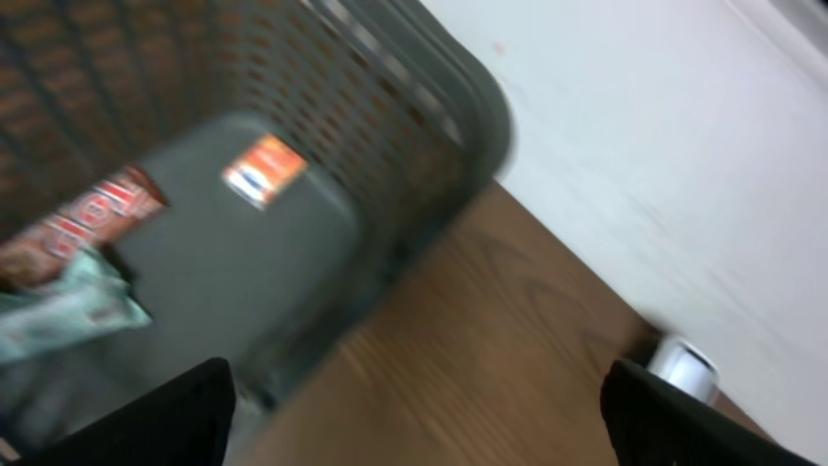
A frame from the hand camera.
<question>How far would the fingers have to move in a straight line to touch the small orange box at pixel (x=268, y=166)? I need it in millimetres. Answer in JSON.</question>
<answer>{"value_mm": 426}</answer>
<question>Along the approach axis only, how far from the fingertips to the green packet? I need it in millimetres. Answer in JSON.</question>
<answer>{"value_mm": 213}</answer>
